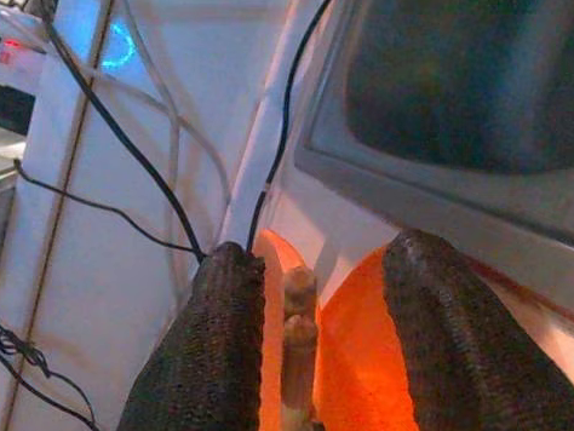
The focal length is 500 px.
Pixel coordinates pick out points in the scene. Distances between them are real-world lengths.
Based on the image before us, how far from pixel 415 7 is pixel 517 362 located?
40.5 cm

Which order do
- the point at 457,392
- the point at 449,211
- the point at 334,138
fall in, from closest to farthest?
the point at 457,392 < the point at 449,211 < the point at 334,138

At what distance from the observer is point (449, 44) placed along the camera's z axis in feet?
1.378

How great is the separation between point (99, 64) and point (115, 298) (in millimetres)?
232

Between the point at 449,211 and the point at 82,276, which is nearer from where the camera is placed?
the point at 449,211

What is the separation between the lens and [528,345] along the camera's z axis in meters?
0.068

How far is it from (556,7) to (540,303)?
1.210ft

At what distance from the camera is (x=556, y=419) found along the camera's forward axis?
0.058 metres

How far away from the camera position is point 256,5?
0.473m

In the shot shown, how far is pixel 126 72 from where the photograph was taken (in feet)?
1.512

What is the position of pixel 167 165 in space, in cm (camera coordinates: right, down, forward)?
(-11.8, -4.8, 48.7)

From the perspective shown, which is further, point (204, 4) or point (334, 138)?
point (204, 4)

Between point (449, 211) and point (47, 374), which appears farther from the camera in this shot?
point (47, 374)

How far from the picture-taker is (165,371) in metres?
0.065

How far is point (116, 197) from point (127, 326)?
13.9 cm

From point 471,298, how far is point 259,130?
44.4 centimetres

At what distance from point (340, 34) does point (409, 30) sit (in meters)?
0.059

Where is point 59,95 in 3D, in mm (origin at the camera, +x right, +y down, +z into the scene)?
(-205, -108, 443)

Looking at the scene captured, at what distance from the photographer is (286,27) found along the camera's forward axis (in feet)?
1.596

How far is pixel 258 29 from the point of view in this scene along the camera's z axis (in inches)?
18.95

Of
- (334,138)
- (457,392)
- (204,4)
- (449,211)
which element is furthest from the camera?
(204,4)

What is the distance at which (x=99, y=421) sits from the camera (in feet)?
1.787

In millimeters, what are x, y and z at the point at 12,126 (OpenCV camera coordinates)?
(-292, -94, 521)
